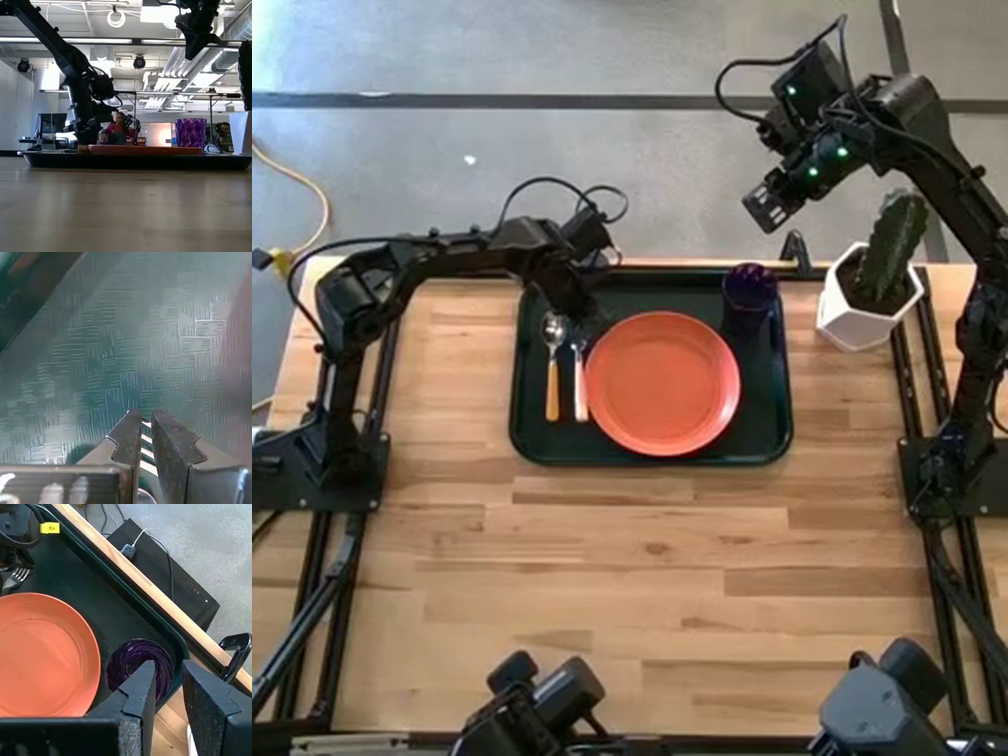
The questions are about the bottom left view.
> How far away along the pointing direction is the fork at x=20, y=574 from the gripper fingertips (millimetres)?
329 millimetres
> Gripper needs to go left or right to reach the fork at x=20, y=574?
Left
